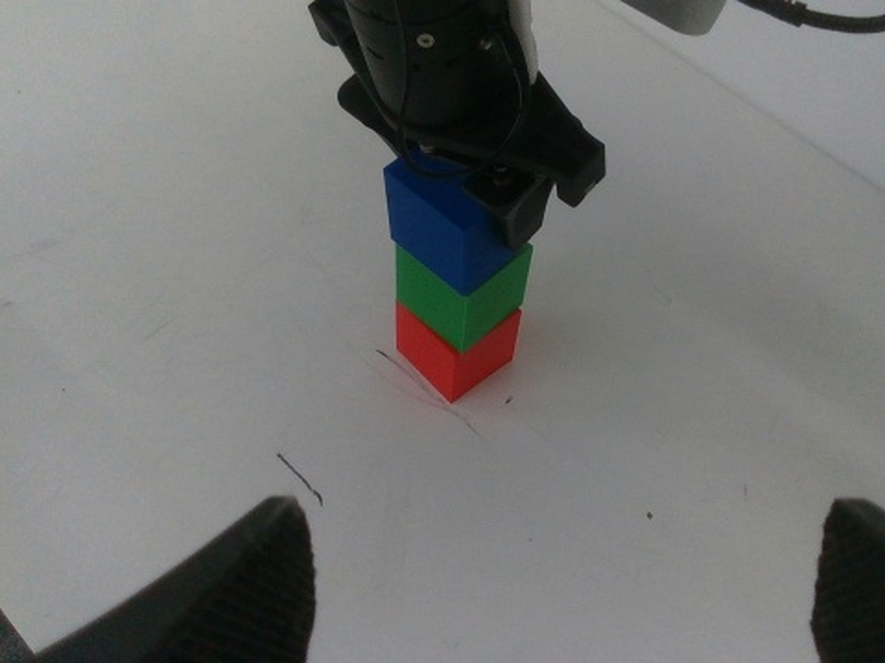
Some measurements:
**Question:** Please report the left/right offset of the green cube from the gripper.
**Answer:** Left: 0.038 m.

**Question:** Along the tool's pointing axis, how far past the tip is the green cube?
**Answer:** Approximately 0.290 m.

